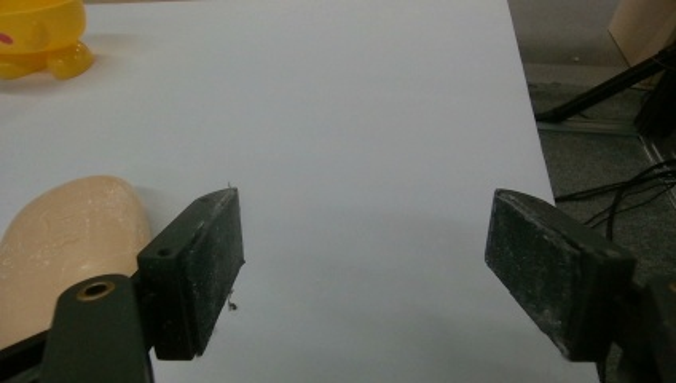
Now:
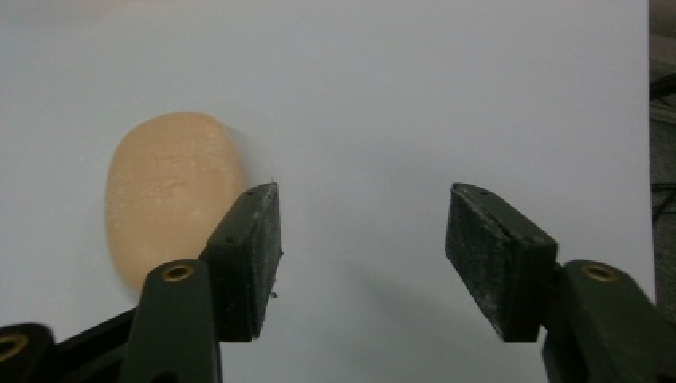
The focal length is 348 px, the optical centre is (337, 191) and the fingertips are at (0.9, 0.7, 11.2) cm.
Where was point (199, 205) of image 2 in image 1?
[89, 258]
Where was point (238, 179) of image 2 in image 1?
[139, 227]
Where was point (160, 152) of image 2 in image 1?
[53, 216]
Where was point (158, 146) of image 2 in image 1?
[52, 211]
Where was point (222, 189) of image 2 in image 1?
[118, 238]
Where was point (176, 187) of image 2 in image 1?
[66, 245]
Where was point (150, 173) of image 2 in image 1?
[41, 237]
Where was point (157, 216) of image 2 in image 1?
[42, 277]
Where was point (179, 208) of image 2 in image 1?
[68, 264]
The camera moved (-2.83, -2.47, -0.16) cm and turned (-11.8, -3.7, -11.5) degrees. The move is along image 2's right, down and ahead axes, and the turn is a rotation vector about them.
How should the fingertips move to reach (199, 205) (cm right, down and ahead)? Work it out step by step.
In image 1: (89, 258)
Lens distortion: small
With the camera's turn undone = (89, 258) rotated by (11.8, 3.7, 11.5) degrees = (121, 139)
Parallax in x = 121 - 199 = -78 px
Pixels from centre = 121 - 337 = -216 px
Depth = (focal length * move right - pixels from centre * move ahead) / parallax = (348 * (-2.83) - (-216) * (-0.16)) / (-78) = (-984.84 - 34.56) / (-78) = -1019.4 / (-78) = 13.1 cm
Right of the camera = (x - centre x) * depth / focal length = (199 - 337) * 13.1 / 348 = -5.2 cm
Down from the camera = (y - centre y) * depth / focal length = (205 - 191) * 13.1 / 348 = 0.5 cm
From the fingertips = (right, down, depth) - fingertips = (-5.2, 0.5, 13.1) - (0.9, 0.7, 11.2) = (-6.1, -0.2, 1.9) cm
Between the fingers? no
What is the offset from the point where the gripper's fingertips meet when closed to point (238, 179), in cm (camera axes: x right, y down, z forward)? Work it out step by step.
In image 1: (139, 227)
Lens distortion: small
With the camera's turn undone = (139, 227) rotated by (11.8, 3.7, 11.5) degrees = (170, 118)
Parallax in x = 170 - 238 = -68 px
Pixels from centre = 170 - 337 = -167 px
Depth = (focal length * move right - pixels from centre * move ahead) / parallax = (348 * (-2.83) - (-167) * (-0.16)) / (-68) = (-984.84 - 26.72) / (-68) = -1011.56 / (-68) = 14.9 cm
Right of the camera = (x - centre x) * depth / focal length = (238 - 337) * 14.9 / 348 = -4.2 cm
Down from the camera = (y - centre y) * depth / focal length = (179 - 191) * 14.9 / 348 = -0.5 cm
From the fingertips = (right, down, depth) - fingertips = (-4.2, -0.5, 14.9) - (0.9, 0.7, 11.2) = (-5.1, -1.2, 3.7) cm
Between the fingers? no
